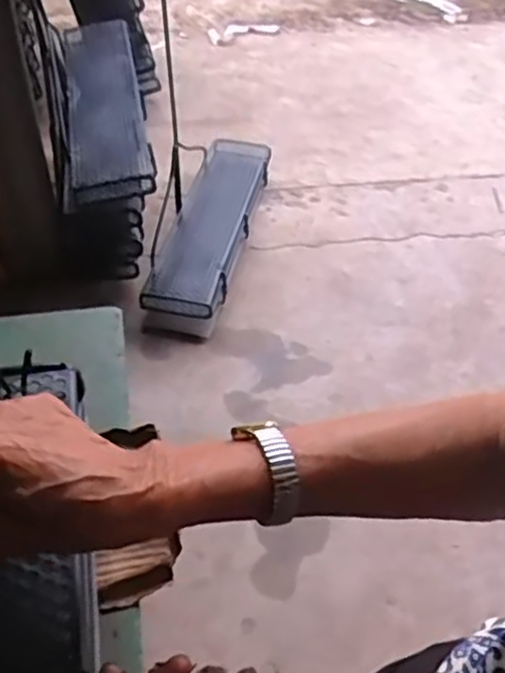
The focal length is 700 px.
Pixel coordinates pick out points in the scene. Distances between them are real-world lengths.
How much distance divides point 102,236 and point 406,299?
677mm

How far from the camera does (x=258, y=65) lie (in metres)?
2.49

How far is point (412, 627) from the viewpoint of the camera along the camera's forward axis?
107.0 cm

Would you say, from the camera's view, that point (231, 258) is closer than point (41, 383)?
No

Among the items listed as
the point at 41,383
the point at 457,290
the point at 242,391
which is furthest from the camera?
the point at 457,290

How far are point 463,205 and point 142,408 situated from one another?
98.6cm

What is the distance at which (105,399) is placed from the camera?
598 mm

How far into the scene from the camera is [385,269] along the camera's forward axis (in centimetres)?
161.7

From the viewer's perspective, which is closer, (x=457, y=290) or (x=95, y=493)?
(x=95, y=493)

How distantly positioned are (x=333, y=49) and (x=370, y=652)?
2220mm

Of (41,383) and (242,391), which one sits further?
(242,391)

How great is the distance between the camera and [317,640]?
41.91 inches

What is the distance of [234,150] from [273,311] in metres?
0.56

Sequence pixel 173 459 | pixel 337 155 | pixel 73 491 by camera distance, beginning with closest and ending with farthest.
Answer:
pixel 73 491 → pixel 173 459 → pixel 337 155

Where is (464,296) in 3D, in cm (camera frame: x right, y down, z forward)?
(47.7, -8.9, 157.7)

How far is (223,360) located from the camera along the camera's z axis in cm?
140.4

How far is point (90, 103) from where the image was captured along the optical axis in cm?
148.5

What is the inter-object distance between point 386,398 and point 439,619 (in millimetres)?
417

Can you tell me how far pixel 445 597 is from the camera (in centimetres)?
107.7

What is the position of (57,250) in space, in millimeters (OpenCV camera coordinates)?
(-417, -183, 1507)

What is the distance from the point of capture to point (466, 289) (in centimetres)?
159.4

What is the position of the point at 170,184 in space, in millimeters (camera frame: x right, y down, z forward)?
(-202, -371, 1729)

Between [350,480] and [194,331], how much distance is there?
1.08 meters
